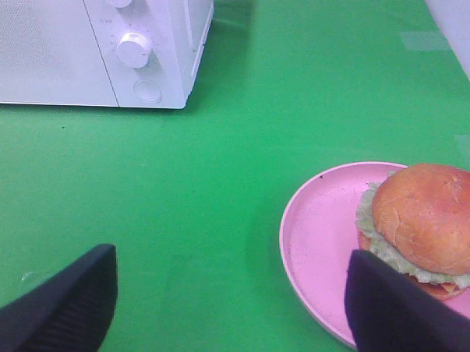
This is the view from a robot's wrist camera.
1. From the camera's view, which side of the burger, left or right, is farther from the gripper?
right
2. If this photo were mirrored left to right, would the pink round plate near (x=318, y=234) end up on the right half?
no
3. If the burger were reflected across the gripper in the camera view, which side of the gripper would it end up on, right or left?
left
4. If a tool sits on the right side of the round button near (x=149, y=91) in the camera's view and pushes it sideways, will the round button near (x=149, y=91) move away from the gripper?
yes
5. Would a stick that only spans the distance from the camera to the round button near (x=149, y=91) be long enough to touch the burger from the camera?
yes
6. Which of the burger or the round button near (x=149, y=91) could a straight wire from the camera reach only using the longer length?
the round button
